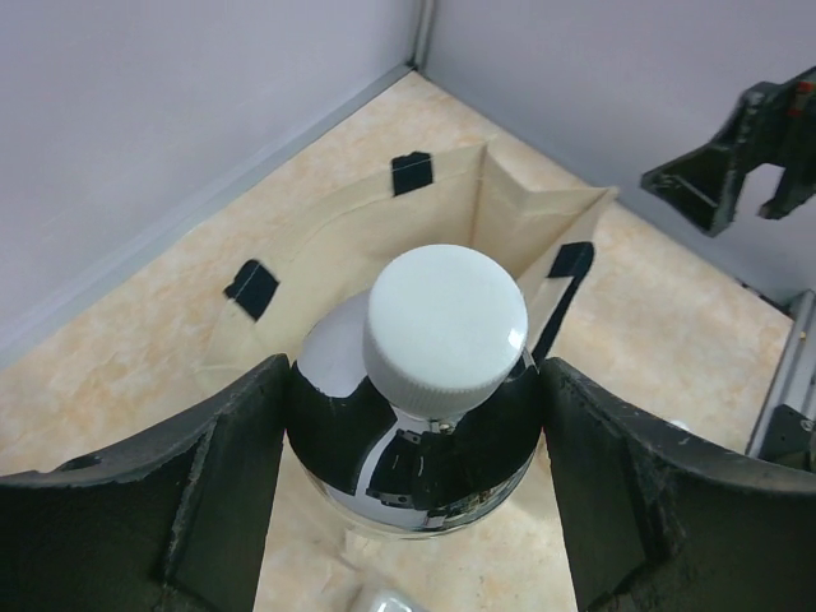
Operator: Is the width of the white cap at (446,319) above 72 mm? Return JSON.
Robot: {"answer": false}
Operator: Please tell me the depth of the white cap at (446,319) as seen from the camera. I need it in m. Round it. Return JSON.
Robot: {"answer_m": 0.10}
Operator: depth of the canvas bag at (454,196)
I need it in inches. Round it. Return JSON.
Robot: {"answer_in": 18}
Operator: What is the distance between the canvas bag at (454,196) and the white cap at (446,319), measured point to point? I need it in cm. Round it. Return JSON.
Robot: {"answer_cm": 37}
